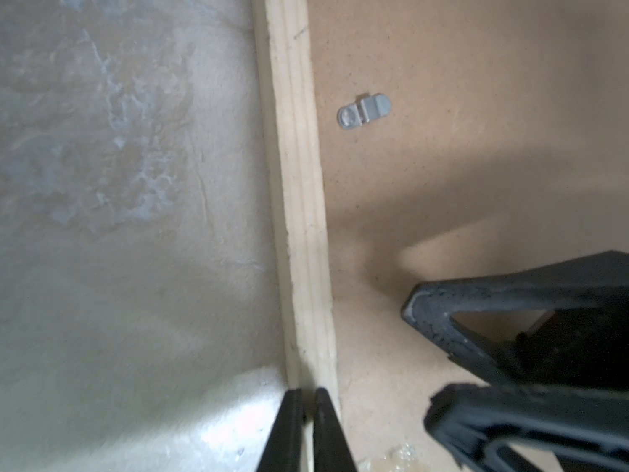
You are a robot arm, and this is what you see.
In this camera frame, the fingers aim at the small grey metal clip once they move up.
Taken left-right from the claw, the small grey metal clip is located 0.028m right.
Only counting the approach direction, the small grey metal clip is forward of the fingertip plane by 0.066m.
